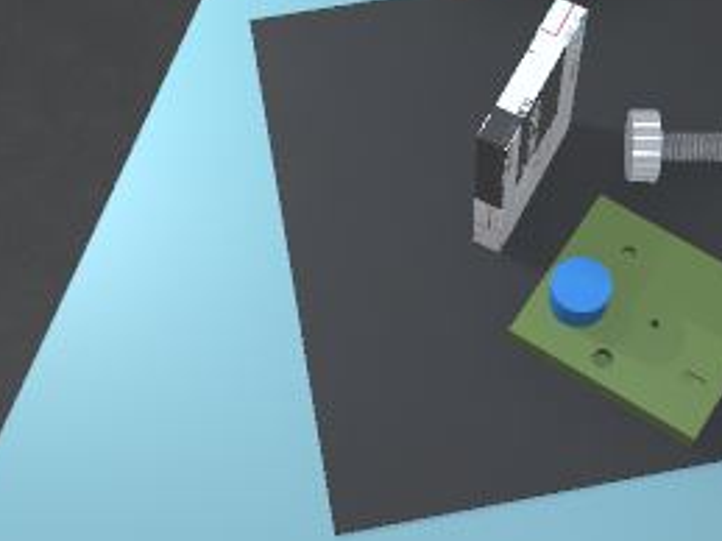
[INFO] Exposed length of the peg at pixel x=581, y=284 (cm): 2.6
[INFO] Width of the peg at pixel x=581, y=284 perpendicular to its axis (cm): 3.9
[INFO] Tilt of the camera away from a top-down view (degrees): 25
